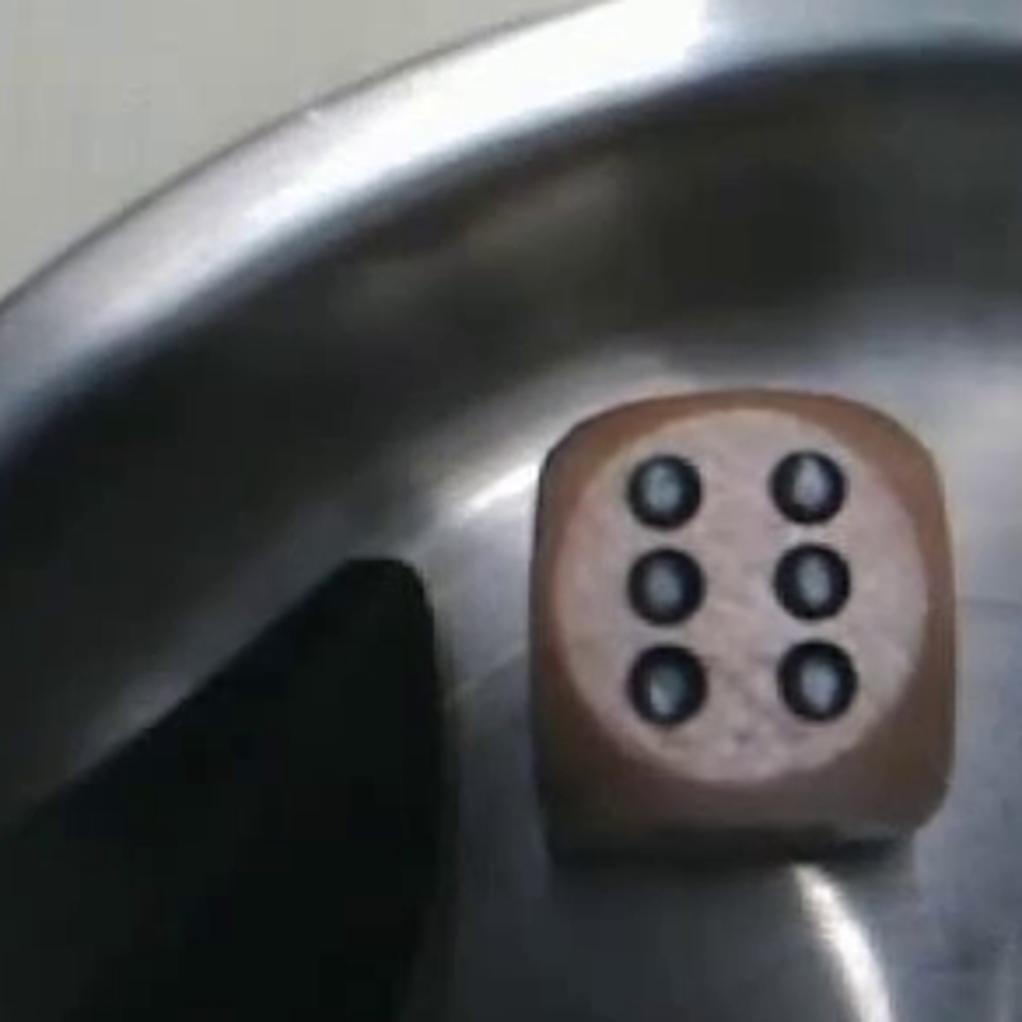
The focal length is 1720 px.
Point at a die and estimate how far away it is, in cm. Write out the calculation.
Position in the image: (743, 579)
Edges: (533, 621), (953, 621)
Size in pixels = 953 - 533 = 420 px
True size ≈ 2.9 cm
Distance = focal length * true size / size in pixels = 1720 * 2.9 / 420 = 11.9 cm
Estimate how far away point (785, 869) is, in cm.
13.9
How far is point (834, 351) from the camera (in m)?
0.145
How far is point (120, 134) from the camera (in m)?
0.155
